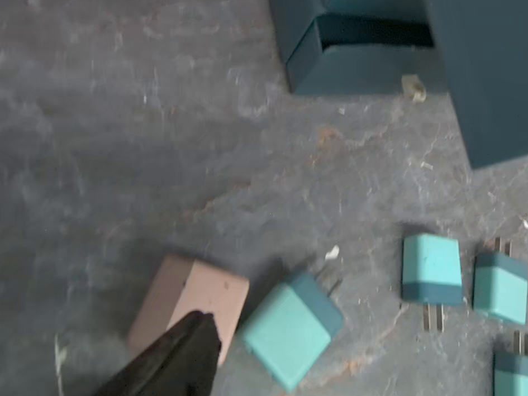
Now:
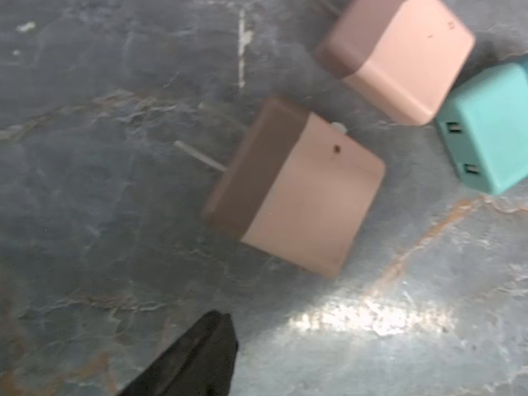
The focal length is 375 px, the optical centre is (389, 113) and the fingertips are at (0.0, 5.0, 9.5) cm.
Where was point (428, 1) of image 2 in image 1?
[205, 275]
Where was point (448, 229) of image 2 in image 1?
out of view
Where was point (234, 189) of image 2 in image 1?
out of view
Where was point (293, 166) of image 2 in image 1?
out of view
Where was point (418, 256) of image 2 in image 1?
out of view
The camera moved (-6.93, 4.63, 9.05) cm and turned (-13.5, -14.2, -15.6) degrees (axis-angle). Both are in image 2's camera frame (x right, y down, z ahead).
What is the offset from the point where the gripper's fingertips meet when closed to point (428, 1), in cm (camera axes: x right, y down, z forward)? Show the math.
In image 1: (205, 275)
Lens distortion: small, but non-square pixels can throw off triangulation
Estimated depth ≈ 13.4 cm
Right of the camera ≈ 1.4 cm
Down from the camera ≈ -3.7 cm
Offset = (right, down, depth) - fingertips = (1.4, -3.7, 13.4) - (0.0, 5.0, 9.5) = (1.4, -8.7, 3.9) cm
Is that point where the fingertips would close? no
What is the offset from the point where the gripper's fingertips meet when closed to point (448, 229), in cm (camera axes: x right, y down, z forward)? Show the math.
In image 1: out of view, so can't triangulate
Estimated depth ≈ 16.4 cm
Right of the camera ≈ 2.6 cm
Down from the camera ≈ 4.7 cm
Offset = (right, down, depth) - fingertips = (2.6, 4.7, 16.4) - (0.0, 5.0, 9.5) = (2.6, -0.3, 6.9) cm
Is that point where the fingertips would close? no
